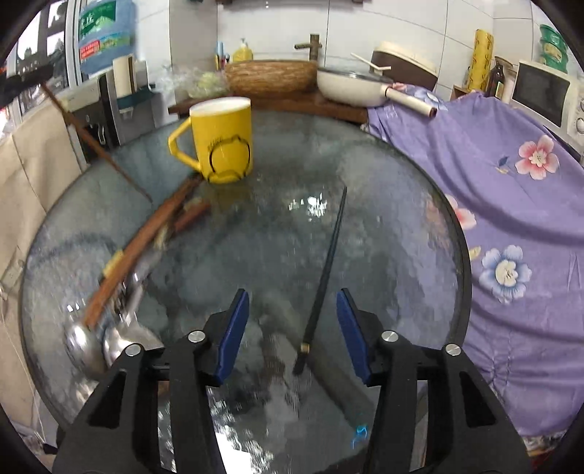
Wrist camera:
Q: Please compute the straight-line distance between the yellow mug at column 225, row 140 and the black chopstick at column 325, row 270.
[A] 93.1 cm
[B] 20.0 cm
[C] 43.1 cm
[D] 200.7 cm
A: [B] 20.0 cm
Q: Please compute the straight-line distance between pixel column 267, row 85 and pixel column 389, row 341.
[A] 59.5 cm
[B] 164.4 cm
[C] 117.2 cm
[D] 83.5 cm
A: [D] 83.5 cm
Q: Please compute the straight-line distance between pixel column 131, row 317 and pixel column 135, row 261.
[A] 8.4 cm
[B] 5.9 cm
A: [B] 5.9 cm
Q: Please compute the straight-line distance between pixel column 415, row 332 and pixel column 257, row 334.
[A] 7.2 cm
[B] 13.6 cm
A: [B] 13.6 cm
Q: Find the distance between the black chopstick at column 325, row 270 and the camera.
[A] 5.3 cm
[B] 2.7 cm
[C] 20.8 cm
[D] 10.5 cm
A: [C] 20.8 cm
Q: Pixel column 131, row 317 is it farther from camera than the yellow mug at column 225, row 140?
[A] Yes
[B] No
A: [B] No
